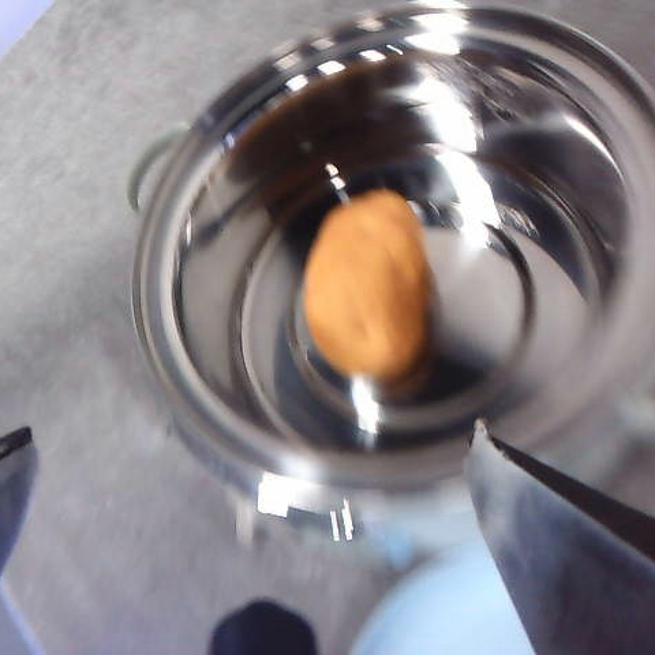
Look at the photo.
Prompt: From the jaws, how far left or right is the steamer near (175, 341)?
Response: left by 1.5 inches

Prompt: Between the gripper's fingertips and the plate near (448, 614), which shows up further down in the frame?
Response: the plate near (448, 614)

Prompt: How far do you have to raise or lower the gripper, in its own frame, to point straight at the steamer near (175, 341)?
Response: down by 1.6 inches

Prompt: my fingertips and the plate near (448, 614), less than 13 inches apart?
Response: yes

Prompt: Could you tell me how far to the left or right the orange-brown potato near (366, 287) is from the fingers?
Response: right by 2.1 inches

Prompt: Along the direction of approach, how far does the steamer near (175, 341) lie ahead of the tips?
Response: 6.1 inches

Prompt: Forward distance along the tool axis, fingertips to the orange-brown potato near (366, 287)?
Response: 6.1 inches

